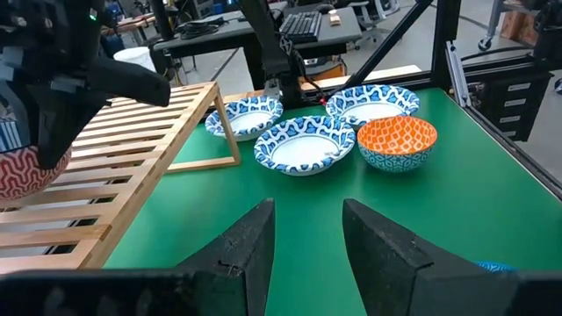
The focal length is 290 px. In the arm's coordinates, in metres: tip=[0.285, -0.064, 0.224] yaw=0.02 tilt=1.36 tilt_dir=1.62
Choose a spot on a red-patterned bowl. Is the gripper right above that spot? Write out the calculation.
Red-patterned bowl: pixel (21, 175)
Going straight down, the gripper lands: below the image
Error right in the image ≈ -0.233 m
Error up in the image ≈ 0.108 m
Image right, in the arm's axes = (cos(yaw), sin(yaw)) = (cos(0.02), sin(0.02)) = (1.000, 0.020)
Image up, in the arm's axes = (-sin(yaw), cos(yaw)) = (-0.020, 1.000)
Move = error right × image right + error up × image up = -0.233 × (1.000, 0.020) + 0.108 × (-0.020, 1.000) = (-0.235, 0.103) m
Target = tip + move = (0.285, -0.064) + (-0.235, 0.103) = (0.050, 0.039) m
Distance to move = √((-0.235)² + 0.103²) = 0.257 m
Lined up (within 0.02 m)? 0.257 ≥ 0.02, so no
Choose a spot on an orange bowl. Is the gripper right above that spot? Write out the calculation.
Orange bowl: pixel (397, 143)
Going straight down, the gripper lands: below the image
Error right in the image ≈ 0.161 m
Error up in the image ≈ 0.355 m
Image right, in the arm's axes = (cos(yaw), sin(yaw)) = (cos(0.02), sin(0.02)) = (1.000, 0.020)
Image up, in the arm's axes = (-sin(yaw), cos(yaw)) = (-0.020, 1.000)
Move = error right × image right + error up × image up = 0.161 × (1.000, 0.020) + 0.355 × (-0.020, 1.000) = (0.154, 0.358) m
Target = tip + move = (0.285, -0.064) + (0.154, 0.358) = (0.439, 0.294) m
Distance to move = √(0.154² + 0.358²) = 0.390 m
Lined up (within 0.02 m)? 0.390 ≥ 0.02, so no
